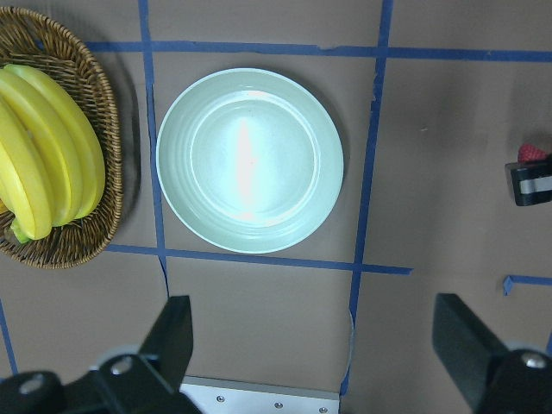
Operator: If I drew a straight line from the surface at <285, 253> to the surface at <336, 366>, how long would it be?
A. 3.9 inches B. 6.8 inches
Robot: B
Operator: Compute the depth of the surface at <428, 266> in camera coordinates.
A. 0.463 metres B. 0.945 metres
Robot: A
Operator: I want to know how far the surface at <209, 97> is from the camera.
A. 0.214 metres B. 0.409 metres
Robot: B
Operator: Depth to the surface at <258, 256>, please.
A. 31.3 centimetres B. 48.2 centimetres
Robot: B
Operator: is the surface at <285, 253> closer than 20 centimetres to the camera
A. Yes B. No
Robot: B
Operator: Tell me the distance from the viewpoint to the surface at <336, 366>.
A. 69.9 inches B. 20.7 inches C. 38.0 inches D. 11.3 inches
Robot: B
